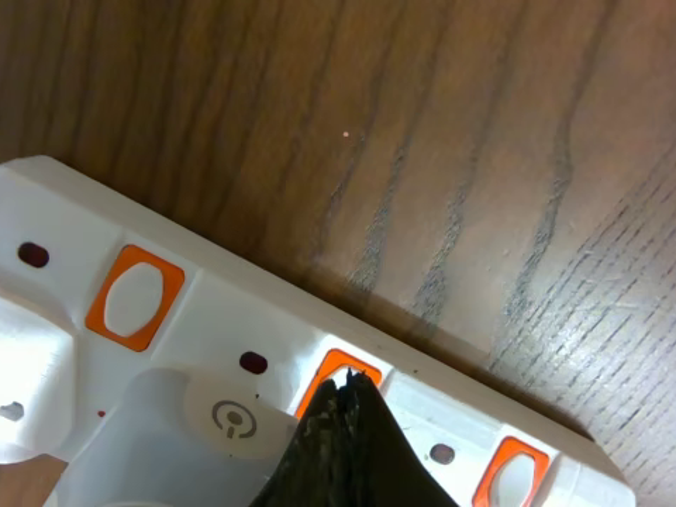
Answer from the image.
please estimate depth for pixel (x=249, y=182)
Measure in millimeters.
121
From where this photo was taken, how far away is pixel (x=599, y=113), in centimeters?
11.7
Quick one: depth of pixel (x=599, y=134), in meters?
0.119
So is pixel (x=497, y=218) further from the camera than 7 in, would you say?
No.
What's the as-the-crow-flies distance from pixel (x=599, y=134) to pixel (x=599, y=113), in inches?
0.2
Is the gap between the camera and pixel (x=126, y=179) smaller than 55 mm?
No.
